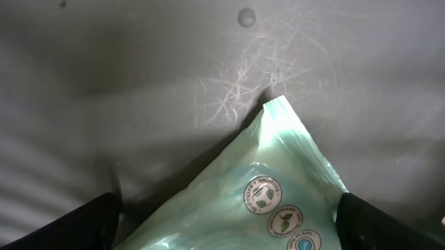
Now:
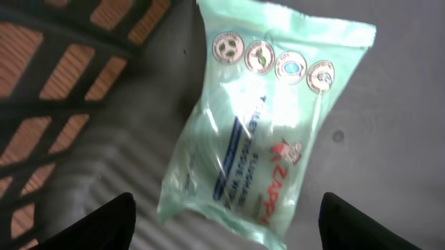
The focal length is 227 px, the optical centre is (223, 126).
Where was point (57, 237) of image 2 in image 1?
on the gripper
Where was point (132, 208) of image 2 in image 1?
on the gripper
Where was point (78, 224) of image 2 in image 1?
on the gripper
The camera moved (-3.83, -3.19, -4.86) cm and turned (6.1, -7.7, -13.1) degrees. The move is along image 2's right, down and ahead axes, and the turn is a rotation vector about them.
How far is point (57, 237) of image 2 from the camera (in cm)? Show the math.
Match in image 1: it moves with the camera, so can't triangulate
Depth ≈ 6.0 cm
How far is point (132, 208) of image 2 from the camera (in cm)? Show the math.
Match in image 1: it moves with the camera, so can't triangulate
Depth ≈ 9.5 cm
